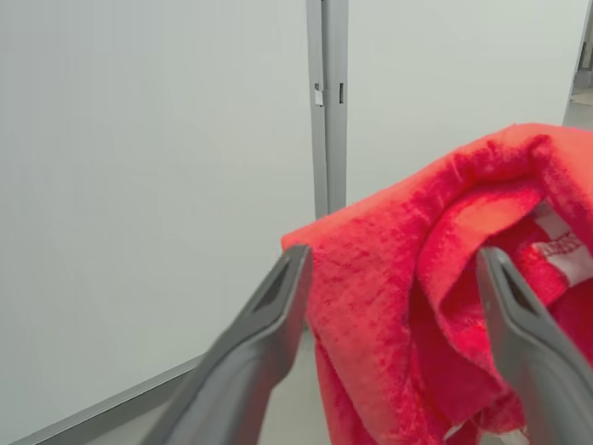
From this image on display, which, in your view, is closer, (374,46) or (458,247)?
(458,247)

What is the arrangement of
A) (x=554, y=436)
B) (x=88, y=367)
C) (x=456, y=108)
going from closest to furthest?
1. (x=554, y=436)
2. (x=88, y=367)
3. (x=456, y=108)

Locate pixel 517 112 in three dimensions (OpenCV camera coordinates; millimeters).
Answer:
(615, -312, 1075)

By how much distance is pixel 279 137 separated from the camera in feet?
2.281

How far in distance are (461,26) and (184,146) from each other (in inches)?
24.98

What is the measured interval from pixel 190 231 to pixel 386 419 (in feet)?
1.855

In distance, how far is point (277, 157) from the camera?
0.704m

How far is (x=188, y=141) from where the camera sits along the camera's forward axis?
2.019 feet

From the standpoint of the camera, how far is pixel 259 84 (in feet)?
2.121

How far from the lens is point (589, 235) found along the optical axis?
0.101 m

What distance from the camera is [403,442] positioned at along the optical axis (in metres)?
0.123

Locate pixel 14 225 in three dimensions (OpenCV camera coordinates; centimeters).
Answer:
(-31.8, 0.3, 53.5)

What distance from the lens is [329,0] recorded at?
26.45 inches

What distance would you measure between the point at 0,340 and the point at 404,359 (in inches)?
23.46

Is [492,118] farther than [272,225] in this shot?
Yes

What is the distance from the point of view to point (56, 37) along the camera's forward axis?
0.498 meters

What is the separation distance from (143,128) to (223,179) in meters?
0.131

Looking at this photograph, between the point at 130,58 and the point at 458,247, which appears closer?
the point at 458,247

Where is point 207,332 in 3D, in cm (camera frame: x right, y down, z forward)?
(-14.5, 18.4, 73.2)

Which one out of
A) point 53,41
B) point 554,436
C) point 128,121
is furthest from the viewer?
point 128,121

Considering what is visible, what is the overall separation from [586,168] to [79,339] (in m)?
0.658

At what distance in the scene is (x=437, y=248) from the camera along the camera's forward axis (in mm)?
122

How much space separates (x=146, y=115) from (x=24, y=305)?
279mm
